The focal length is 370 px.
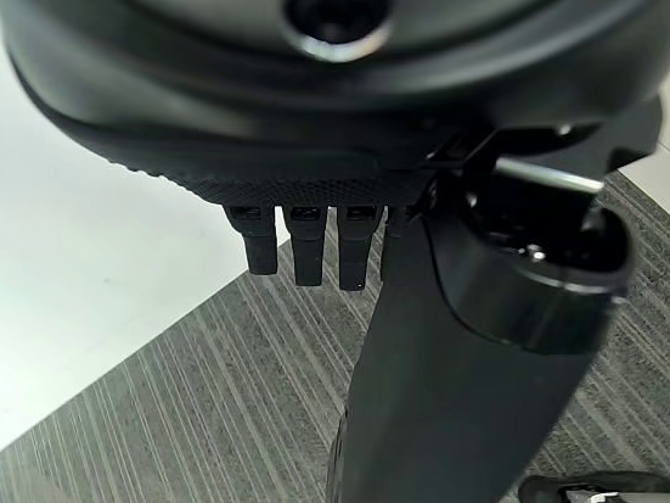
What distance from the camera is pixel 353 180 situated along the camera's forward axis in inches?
3.01

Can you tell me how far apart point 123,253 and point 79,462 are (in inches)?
17.74

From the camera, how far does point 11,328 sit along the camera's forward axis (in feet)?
1.97

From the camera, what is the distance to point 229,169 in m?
0.07

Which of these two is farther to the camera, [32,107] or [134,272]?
[134,272]

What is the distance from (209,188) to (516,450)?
0.267 ft

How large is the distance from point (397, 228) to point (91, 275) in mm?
622

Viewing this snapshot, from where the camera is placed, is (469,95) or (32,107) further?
(32,107)

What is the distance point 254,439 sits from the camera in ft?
2.02

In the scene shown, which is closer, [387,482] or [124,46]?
[124,46]

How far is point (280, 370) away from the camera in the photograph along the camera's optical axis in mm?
638

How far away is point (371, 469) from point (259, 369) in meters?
0.61

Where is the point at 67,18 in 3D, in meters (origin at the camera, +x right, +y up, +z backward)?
(-0.033, 0.029, -0.047)

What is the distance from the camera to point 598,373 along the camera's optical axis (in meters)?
0.51

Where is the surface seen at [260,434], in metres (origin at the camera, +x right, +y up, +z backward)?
(-0.127, -0.315, -0.616)

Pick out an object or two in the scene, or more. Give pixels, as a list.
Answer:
- grey floor (168, 428)

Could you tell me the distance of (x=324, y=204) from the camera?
9.3 cm

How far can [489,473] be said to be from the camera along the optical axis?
66 mm
